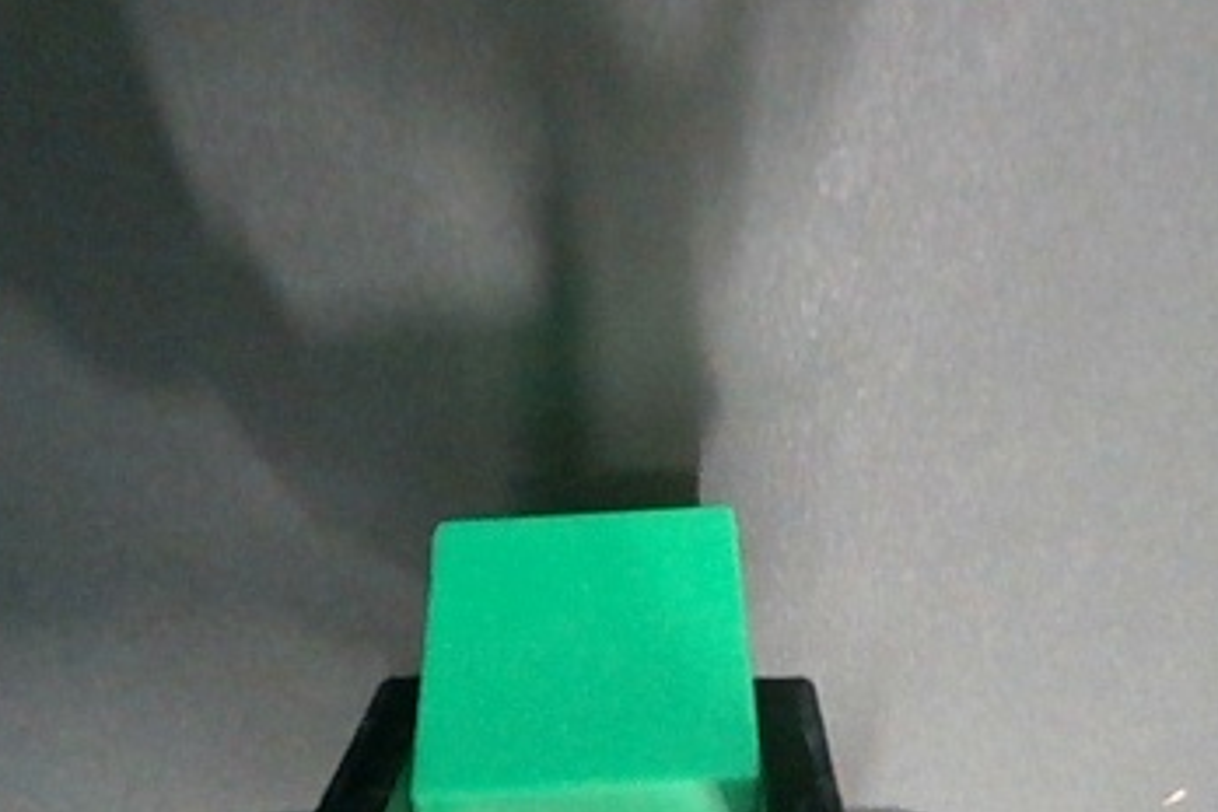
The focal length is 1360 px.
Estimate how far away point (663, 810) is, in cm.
12.9
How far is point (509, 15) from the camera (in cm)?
12.9
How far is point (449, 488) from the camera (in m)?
0.170
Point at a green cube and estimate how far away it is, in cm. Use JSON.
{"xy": [586, 775], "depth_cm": 12.7}
